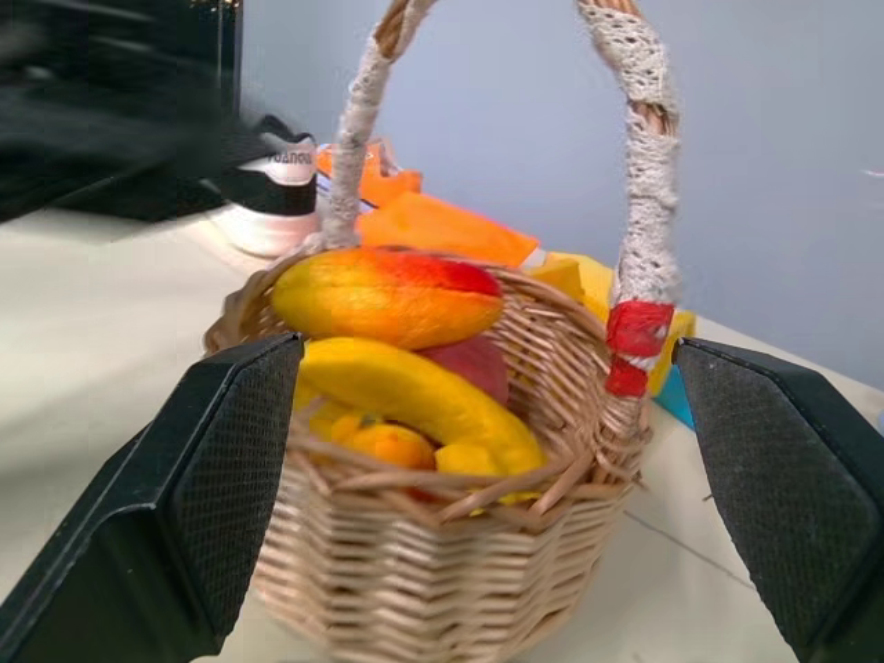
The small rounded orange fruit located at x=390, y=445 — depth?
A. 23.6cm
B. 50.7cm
A. 23.6cm
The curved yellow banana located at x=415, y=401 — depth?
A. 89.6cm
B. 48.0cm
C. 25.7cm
C. 25.7cm
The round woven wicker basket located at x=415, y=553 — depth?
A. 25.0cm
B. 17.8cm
B. 17.8cm
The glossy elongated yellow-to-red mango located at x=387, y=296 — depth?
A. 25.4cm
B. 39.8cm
A. 25.4cm
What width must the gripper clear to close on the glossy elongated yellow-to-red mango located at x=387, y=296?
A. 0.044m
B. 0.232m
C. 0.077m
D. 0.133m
A. 0.044m
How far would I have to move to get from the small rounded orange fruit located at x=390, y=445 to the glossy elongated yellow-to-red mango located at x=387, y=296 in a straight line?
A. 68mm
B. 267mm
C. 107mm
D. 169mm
A. 68mm
